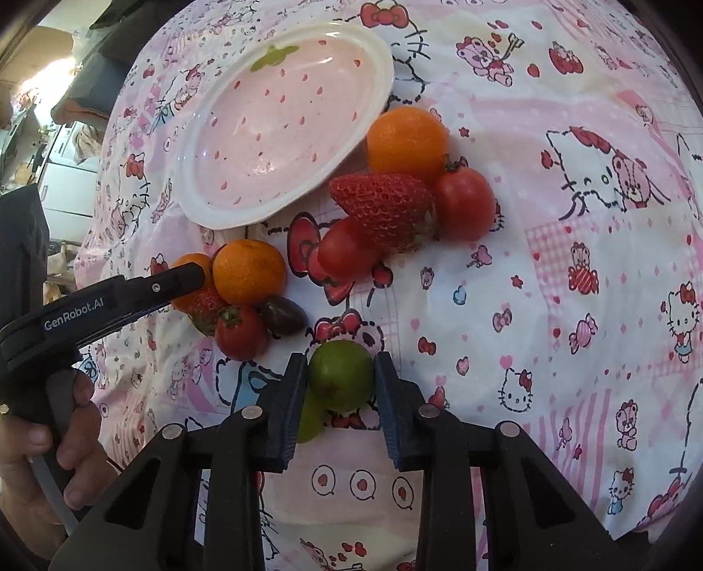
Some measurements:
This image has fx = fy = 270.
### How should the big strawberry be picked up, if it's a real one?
Gently, with a light grip to avoid bruising it.

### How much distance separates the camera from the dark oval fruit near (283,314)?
About 0.136 metres.

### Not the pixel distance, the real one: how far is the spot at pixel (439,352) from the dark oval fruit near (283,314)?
About 0.078 metres.

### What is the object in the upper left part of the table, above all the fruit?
It is a shallow pink dish with a white rim and a strawberry-like pattern.

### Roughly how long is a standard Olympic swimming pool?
50 metres

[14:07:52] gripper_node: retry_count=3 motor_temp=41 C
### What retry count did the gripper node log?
3 retries

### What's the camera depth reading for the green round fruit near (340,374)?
About 0.110 metres.

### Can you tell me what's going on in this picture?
Black grippers reach over a table with a cartoon-patterned pink and white cloth, where assorted fruits lie near a pink dish, and one gripper is around a round green fruit.

